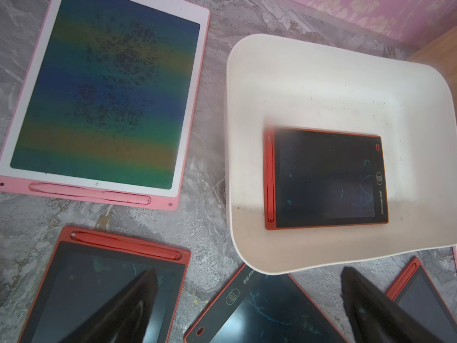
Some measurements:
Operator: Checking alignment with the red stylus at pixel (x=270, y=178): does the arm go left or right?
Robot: right
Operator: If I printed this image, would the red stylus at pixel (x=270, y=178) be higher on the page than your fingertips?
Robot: yes
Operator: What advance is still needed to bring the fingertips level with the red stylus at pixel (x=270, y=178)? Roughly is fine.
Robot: 7 in
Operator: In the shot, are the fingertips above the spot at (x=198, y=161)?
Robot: no
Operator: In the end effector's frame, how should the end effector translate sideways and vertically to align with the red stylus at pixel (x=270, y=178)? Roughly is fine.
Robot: 1 in to the right; 2 in down
